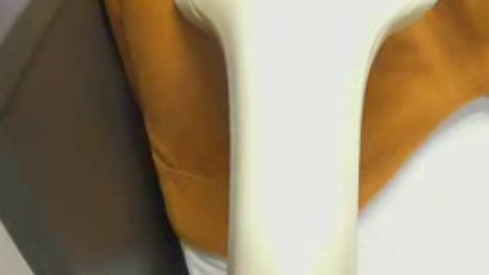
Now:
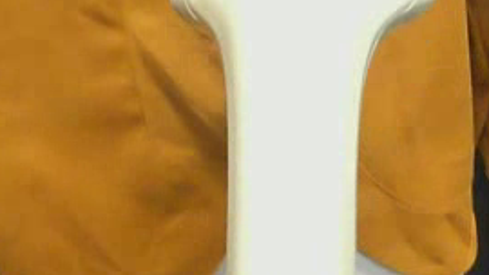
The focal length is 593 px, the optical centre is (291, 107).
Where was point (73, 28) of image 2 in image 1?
out of view
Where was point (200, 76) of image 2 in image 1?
out of view
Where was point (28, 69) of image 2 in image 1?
out of view
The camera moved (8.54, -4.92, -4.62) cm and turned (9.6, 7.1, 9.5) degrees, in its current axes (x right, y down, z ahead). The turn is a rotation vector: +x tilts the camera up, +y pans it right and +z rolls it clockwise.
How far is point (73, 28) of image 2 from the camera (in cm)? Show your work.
In image 1: out of view, so can't triangulate
Depth by eye ~ 33.3 cm
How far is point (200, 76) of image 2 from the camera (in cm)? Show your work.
In image 1: out of view, so can't triangulate
Depth by eye ~ 35.9 cm
